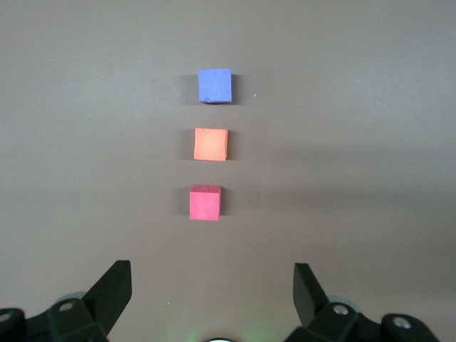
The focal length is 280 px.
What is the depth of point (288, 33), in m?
0.551
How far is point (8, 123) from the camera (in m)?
0.595
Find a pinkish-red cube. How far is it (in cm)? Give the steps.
Position in the image: (204, 202)
Opposite edges: (205, 184), (205, 219)
Apparent size = 219 - 184 = 35 px
Actual size: about 7.5 cm
Depth = focal length * actual size / apparent size = 280 * 7.5 / 35 = 60.0 cm
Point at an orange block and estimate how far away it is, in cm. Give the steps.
Position in the image: (211, 143)
Opposite edges: (194, 143), (227, 145)
Apparent size = sqrt((227 - 194)^2 + (145 - 143)^2) = 33 px
Actual size: about 6.5 cm
Depth = focal length * actual size / apparent size = 280 * 6.5 / 33 = 55.2 cm
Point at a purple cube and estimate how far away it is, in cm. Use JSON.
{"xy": [215, 86], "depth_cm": 51.8}
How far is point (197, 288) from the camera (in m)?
0.669
